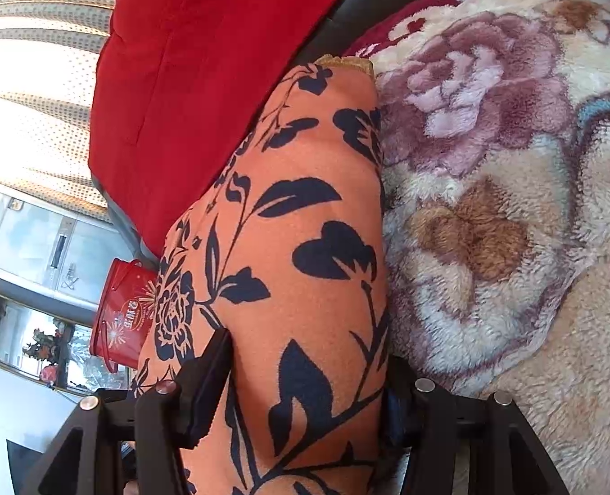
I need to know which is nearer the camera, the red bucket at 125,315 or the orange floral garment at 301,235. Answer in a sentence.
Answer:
The orange floral garment is nearer.
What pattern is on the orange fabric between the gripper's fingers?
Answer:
It has a dark navy or black pattern of flowers, leaves and stems.
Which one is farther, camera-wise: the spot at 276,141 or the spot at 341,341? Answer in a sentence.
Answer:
The spot at 276,141, it's more distant.
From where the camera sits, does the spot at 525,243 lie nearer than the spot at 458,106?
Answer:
Yes
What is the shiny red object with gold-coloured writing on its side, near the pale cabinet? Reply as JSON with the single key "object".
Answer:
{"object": "bucket"}
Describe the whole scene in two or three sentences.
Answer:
A black two-fingered gripper is positioned over a piece of orange fabric with a dark plant print, lying beside a fluffy flowered blanket. Plain red fabric lies on the other side of it. In the tilted background there are a red bucket, a pale cabinet and light patterned curtains.
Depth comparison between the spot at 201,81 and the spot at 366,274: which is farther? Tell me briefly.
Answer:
the spot at 201,81
